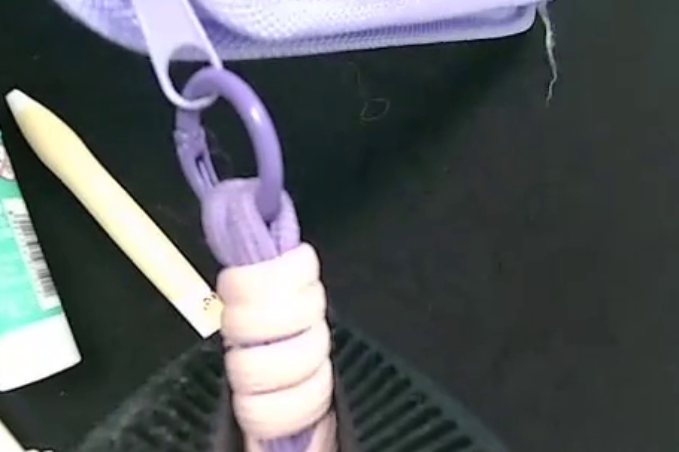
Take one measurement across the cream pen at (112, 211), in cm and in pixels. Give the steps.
Actual size ~ 1.1 cm
Edges: (100, 223), (130, 196)
Size in the image = sqrt((130 - 100)**2 + (223 - 196)**2) = 40 px
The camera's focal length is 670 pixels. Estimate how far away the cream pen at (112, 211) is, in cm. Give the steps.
Depth = focal length * actual size / size in the image = 670 * 1.1 / 40 = 18.4 cm
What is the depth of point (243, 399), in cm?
11.1
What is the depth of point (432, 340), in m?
0.225
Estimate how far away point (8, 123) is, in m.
0.179
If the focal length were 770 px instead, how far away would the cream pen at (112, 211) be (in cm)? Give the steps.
Depth = focal length * actual size / size in the image = 770 * 1.1 / 40 = 21.2 cm
